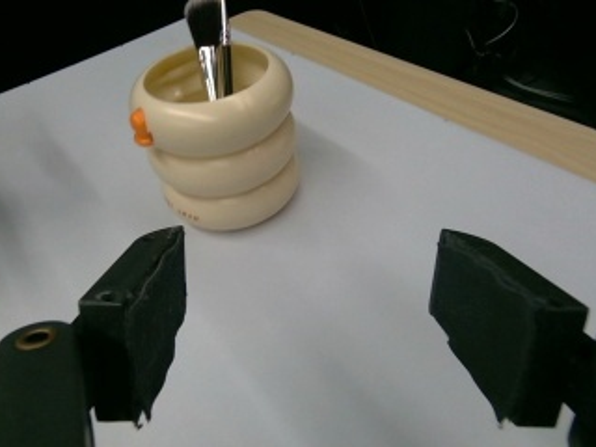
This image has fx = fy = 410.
Query: Pick the farther one: the surface at x=287, y=377 or the brush at pixel x=207, y=41.
A) the brush at pixel x=207, y=41
B) the surface at x=287, y=377
Result: A) the brush at pixel x=207, y=41
Query: Quick one: the holder at pixel x=218, y=136 or the surface at x=77, y=73, which is farther out from the camera?
A) the surface at x=77, y=73
B) the holder at pixel x=218, y=136
Result: A) the surface at x=77, y=73
Query: What is the distance between the camera and the surface at x=49, y=159?
A) 58 cm
B) 36 cm
Result: B) 36 cm
Query: How far does the camera sit from the surface at x=127, y=365?
A) 7 cm
B) 3 cm
C) 10 cm
D) 4 cm
Result: A) 7 cm
Query: What's the depth to the surface at x=485, y=164?
A) 31 cm
B) 63 cm
Result: A) 31 cm
Query: I want to know how far the surface at x=287, y=377 is from the holder at pixel x=218, y=136.
A) 14 cm
B) 7 cm
C) 27 cm
D) 52 cm
Result: A) 14 cm
Query: How far is the surface at x=395, y=148 from me, looking through this camera?
A) 8 cm
B) 16 cm
C) 34 cm
D) 4 cm
Result: C) 34 cm
